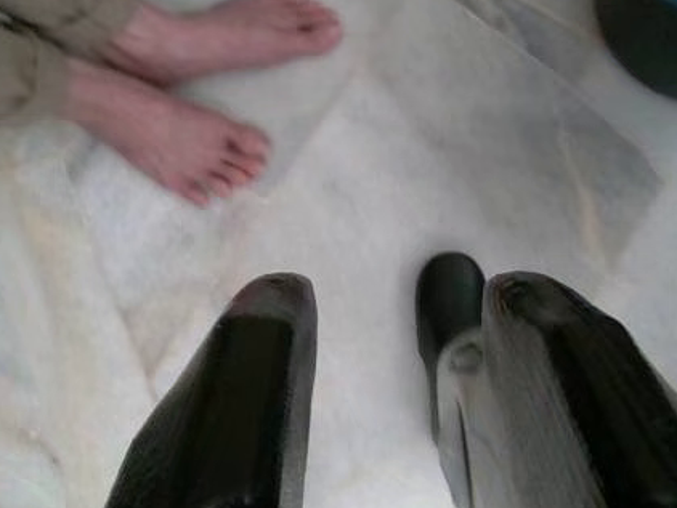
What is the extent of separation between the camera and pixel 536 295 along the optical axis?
0.085 m

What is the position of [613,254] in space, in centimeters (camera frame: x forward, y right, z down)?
(64.1, 27.4, 0.0)

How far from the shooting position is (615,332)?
74 millimetres

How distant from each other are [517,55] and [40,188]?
0.530 meters

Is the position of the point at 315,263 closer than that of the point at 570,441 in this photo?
No

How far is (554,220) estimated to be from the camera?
0.648 meters

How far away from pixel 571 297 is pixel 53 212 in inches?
28.19

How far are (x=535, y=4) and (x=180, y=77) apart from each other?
0.376 metres

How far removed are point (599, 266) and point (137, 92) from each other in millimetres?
488

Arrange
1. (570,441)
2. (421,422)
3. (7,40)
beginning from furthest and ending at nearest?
(421,422) → (7,40) → (570,441)

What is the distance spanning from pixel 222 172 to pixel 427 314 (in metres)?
0.256

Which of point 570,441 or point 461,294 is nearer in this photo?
point 570,441

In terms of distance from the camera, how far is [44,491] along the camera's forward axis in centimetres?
69.1

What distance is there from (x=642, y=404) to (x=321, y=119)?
64.1 centimetres

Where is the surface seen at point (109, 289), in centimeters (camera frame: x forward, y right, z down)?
(69.9, -24.3, 3.7)

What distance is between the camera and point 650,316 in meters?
0.633

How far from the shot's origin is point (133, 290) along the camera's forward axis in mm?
695

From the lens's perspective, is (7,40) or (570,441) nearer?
(570,441)

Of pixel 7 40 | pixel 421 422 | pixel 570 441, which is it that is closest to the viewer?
pixel 570 441

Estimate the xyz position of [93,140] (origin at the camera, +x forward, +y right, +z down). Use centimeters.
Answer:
(71.2, -26.6, -12.4)

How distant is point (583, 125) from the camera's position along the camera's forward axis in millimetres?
654

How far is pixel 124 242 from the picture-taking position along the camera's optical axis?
70.0 centimetres

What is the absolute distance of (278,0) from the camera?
0.681 metres
